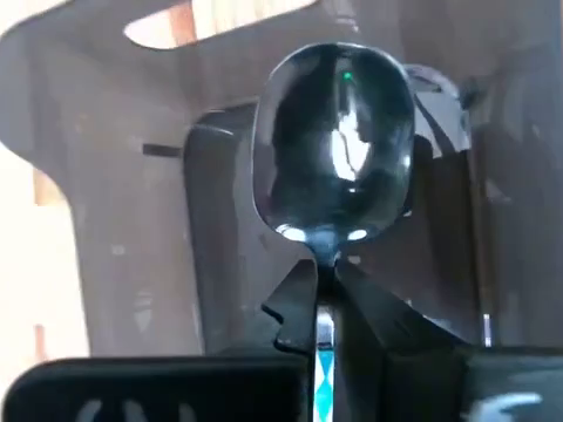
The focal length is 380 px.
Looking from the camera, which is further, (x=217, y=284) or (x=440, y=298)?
(x=217, y=284)

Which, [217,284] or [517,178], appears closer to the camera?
[517,178]

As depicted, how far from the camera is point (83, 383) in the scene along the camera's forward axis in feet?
0.116

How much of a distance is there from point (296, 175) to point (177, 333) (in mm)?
118

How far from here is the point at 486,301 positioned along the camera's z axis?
0.134m

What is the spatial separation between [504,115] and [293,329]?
0.111 m

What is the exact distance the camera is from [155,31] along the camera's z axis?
0.597 ft

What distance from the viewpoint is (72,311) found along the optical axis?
0.216 metres

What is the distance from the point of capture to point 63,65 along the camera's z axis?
11.7cm

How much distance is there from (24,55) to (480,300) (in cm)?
16.4

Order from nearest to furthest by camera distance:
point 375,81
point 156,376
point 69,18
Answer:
point 156,376, point 375,81, point 69,18

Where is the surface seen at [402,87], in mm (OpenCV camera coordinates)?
(28, -28, 86)

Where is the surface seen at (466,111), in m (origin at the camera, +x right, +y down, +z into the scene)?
(0.065, -0.035, 0.133)

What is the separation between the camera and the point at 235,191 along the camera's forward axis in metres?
0.169

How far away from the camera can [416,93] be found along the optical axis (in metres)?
0.138

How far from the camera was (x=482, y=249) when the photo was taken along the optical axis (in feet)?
0.437

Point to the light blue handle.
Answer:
(320, 374)
